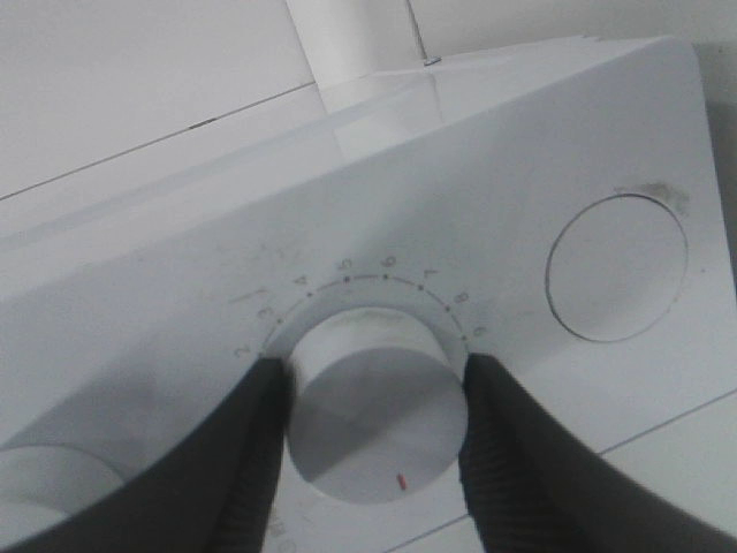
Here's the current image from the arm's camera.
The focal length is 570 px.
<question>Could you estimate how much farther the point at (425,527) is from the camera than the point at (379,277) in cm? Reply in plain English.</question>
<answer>The difference in camera distance, the point at (425,527) minus the point at (379,277), is 2.1 cm.</answer>
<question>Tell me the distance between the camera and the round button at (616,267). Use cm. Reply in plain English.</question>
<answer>From the lens, the round button at (616,267) is about 13.3 cm away.</answer>
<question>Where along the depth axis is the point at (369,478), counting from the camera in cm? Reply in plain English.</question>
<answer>The point at (369,478) lies at roughly 11.5 cm from the camera.</answer>
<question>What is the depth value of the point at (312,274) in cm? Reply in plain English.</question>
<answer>The estimated depth of the point at (312,274) from the camera is 12.0 cm.</answer>
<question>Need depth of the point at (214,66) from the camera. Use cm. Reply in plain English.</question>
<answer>The depth of the point at (214,66) is 52.3 cm.</answer>
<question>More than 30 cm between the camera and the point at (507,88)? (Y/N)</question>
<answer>N</answer>
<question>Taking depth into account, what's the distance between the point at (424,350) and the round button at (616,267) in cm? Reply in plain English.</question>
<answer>The direct distance between the point at (424,350) and the round button at (616,267) works out to 5.4 cm.</answer>
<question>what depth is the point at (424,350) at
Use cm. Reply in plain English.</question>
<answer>From where the picture was taken, the point at (424,350) is about 11.0 cm away.</answer>
